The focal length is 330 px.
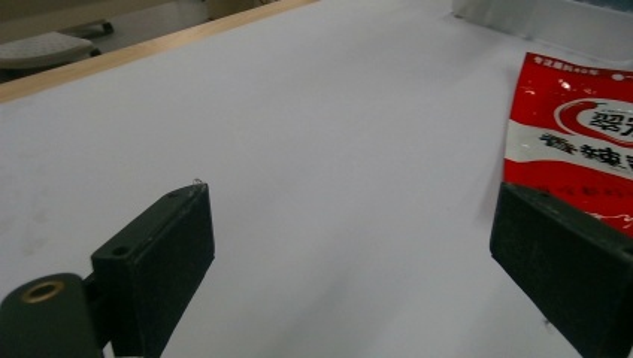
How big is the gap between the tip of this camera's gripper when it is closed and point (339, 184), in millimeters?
110

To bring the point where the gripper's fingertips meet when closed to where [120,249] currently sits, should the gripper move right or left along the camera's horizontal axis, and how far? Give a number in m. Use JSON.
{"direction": "left", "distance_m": 0.048}

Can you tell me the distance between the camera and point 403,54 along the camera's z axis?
0.358m

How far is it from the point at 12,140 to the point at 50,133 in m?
0.025

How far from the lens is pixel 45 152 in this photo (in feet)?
0.790

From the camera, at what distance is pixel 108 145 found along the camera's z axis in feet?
0.811

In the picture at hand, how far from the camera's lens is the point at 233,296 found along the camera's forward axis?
6.61 inches

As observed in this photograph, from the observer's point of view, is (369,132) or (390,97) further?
(390,97)

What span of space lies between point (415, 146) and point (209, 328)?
18.7 cm

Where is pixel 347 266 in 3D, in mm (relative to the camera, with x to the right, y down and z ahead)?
(17, 49, 180)

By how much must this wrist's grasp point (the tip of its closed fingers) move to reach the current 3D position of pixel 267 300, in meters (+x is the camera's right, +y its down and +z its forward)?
(-0.035, 0.055, 0.053)

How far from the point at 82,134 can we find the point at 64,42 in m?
1.628

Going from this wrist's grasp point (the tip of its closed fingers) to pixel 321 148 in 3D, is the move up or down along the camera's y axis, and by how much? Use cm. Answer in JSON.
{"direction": "up", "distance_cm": 3.1}

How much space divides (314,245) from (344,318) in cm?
4.5

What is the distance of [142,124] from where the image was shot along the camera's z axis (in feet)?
0.873

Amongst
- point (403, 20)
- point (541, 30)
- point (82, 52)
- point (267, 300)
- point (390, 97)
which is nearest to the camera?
point (267, 300)

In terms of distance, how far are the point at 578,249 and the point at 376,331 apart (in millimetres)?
109

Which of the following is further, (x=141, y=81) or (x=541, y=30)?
(x=541, y=30)

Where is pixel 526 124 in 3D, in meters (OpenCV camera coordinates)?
(0.175, -0.046, 0.270)

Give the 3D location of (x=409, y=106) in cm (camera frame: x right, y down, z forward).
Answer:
(8.2, -6.4, 28.7)

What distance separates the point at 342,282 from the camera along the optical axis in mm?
174

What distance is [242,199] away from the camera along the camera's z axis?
0.213 m

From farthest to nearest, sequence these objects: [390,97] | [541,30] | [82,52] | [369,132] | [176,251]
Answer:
[82,52] → [541,30] → [390,97] → [369,132] → [176,251]

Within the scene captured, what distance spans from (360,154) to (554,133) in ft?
0.521

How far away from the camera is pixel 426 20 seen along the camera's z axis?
0.427 metres

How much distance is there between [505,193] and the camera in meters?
0.089

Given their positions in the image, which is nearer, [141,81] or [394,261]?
[394,261]
